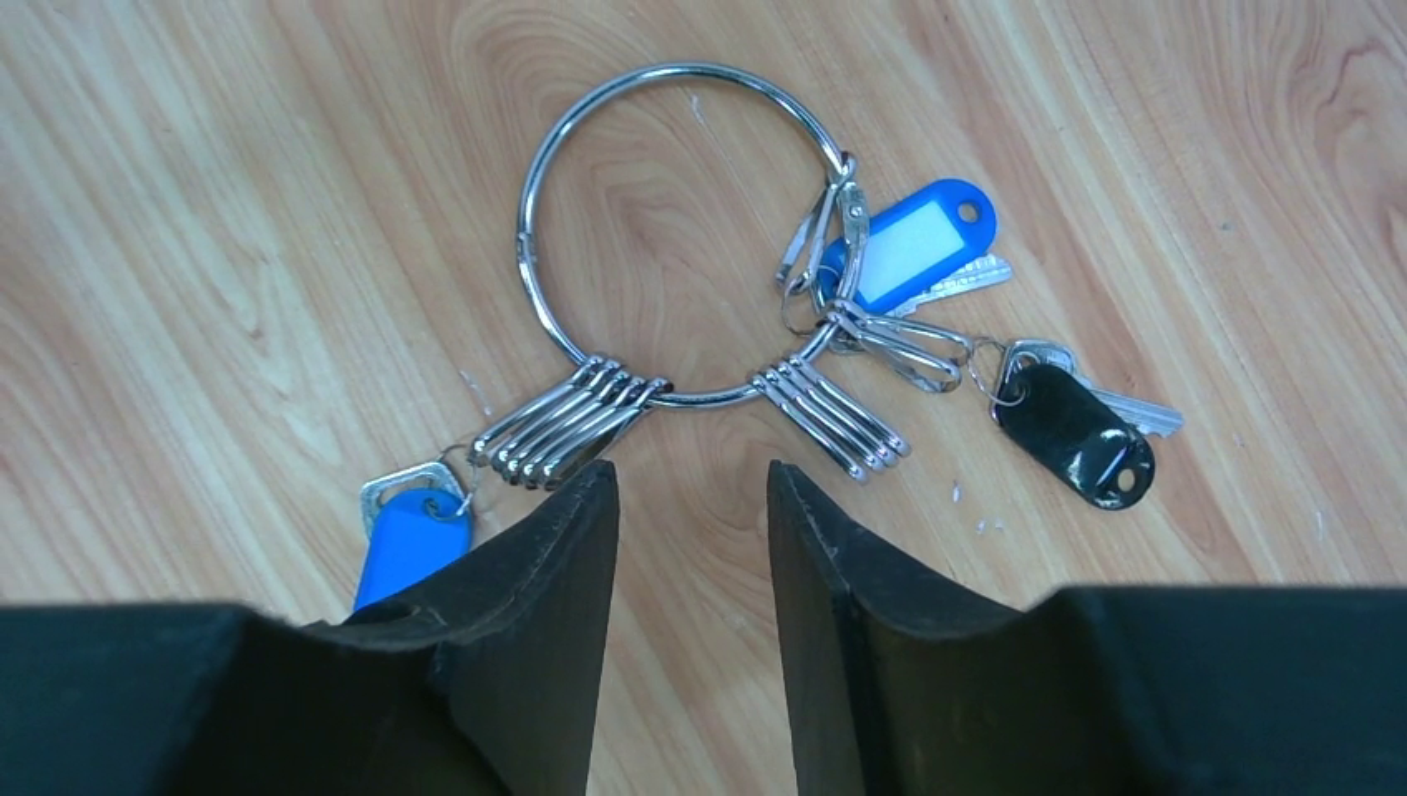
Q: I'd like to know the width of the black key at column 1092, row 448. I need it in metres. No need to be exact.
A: 0.02
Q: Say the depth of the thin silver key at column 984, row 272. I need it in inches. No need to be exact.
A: 7
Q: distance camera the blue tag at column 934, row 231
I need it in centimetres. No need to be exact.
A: 18
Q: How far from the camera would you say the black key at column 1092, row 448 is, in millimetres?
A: 182
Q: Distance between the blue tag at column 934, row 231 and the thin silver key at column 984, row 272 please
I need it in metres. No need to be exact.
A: 0.02
